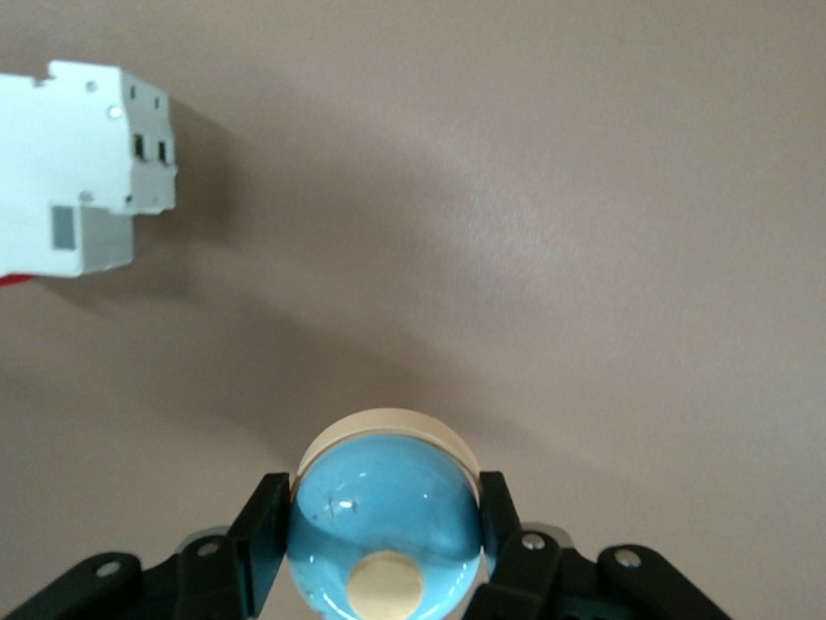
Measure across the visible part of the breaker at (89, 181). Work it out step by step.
True size ≈ 6.6 cm
Edges: (89, 63), (89, 273)
Size in pixels = 273 − 63 = 210 px
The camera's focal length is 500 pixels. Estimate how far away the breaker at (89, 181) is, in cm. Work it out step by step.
Distance = focal length × true size / size in pixels = 500 × 6.6 / 210 = 15.7 cm
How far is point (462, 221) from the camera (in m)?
0.201
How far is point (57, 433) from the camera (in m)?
0.210
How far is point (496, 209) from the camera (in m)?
0.201
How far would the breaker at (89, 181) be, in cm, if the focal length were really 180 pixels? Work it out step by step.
Distance = focal length × true size / size in pixels = 180 × 6.6 / 210 = 5.7 cm
